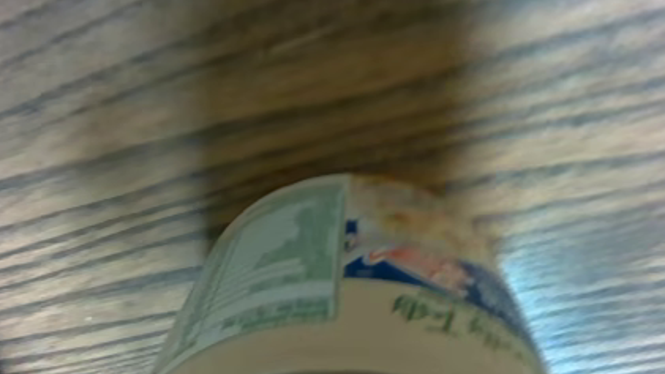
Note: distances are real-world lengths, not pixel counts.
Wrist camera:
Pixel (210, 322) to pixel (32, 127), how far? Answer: 63 mm
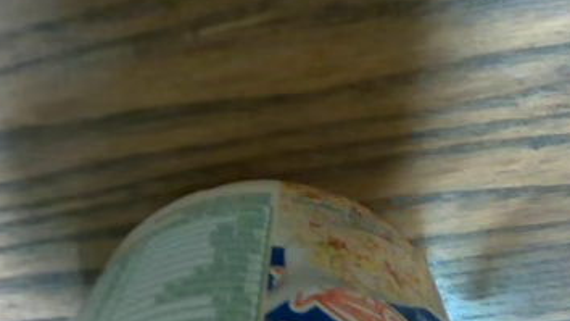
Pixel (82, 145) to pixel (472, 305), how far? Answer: 82 mm
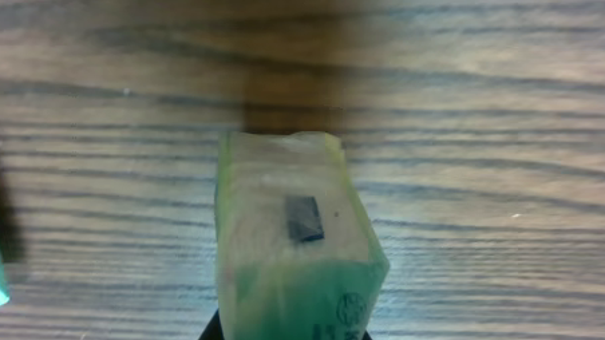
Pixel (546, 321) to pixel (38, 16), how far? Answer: 164 mm
